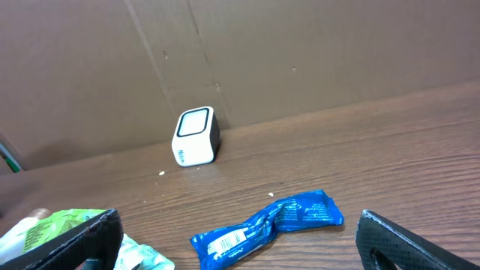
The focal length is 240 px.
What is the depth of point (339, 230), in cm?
29.2
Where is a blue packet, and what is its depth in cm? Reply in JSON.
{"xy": [304, 211], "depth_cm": 29.9}
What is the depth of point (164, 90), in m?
0.649
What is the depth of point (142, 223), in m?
0.409
